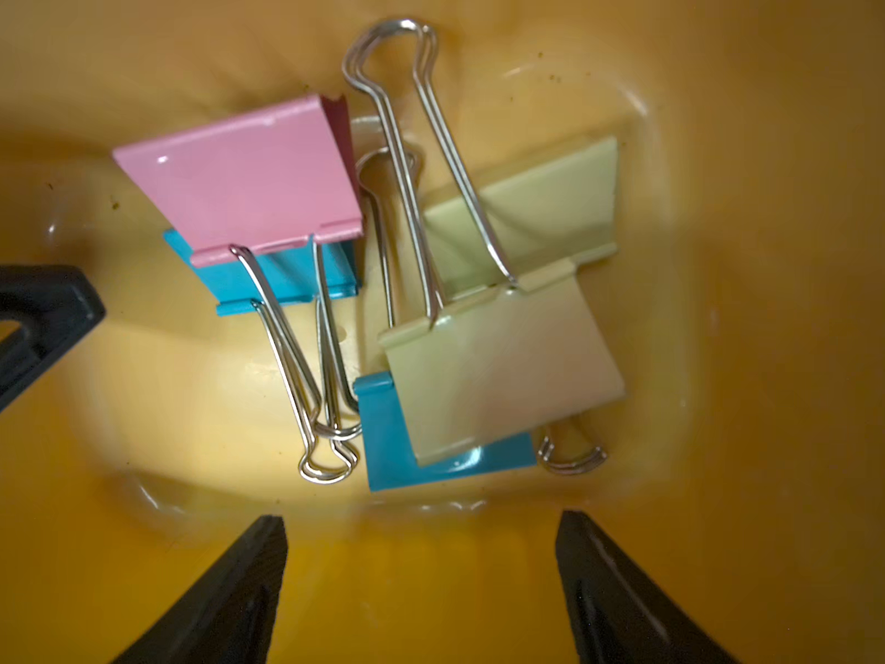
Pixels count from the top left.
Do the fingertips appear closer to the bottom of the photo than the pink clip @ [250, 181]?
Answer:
yes
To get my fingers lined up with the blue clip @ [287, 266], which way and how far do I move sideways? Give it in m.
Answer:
0.040 metres to the left
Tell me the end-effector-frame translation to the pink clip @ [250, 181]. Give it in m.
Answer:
0.042 metres to the left, 0.077 metres up, 0.036 metres forward
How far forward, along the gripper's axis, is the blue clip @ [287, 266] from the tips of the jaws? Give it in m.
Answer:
0.048 metres
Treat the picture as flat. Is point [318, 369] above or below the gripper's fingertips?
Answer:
above
